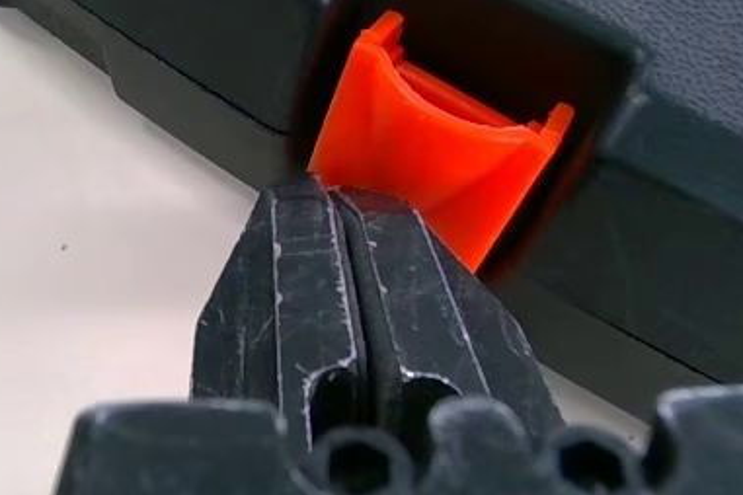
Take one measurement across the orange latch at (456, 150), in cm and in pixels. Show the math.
Real size ≈ 2.6 cm
Endpoints: (339, 82), (529, 193)
Apparent size = √((529 − 339)² + (193 − 82)²) = 220 px
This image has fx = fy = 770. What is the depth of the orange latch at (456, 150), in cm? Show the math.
Depth = focal length × real size ÷ apparent size = 770 × 2.6 ÷ 220 = 9.1 cm
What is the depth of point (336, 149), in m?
0.10
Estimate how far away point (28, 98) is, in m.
0.16
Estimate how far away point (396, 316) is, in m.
0.07
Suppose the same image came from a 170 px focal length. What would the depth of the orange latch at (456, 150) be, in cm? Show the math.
Depth = focal length × real size ÷ apparent size = 170 × 2.6 ÷ 220 = 2.0 cm
